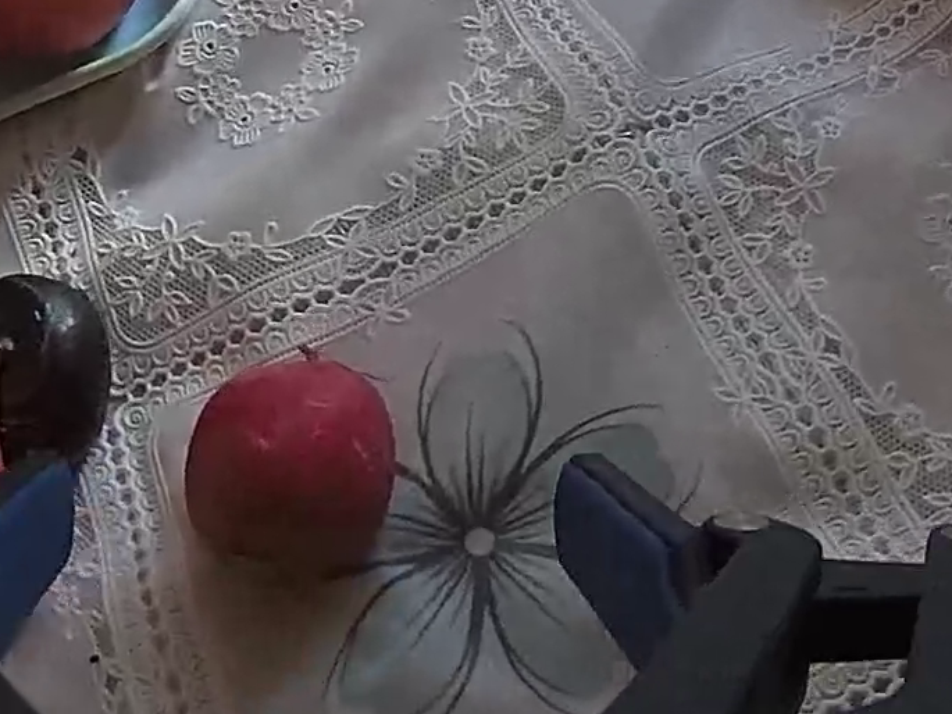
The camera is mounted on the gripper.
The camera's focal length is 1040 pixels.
Is it left or right that the small red fruit @ 293,466 needs to move in order to be horizontally centred in the image?
1. left
2. right
-> 2.
In this gripper camera view, is the small red fruit @ 293,466 too wide to fit between fingers that open to 0.022 metres?
1. No
2. Yes
-> 2.
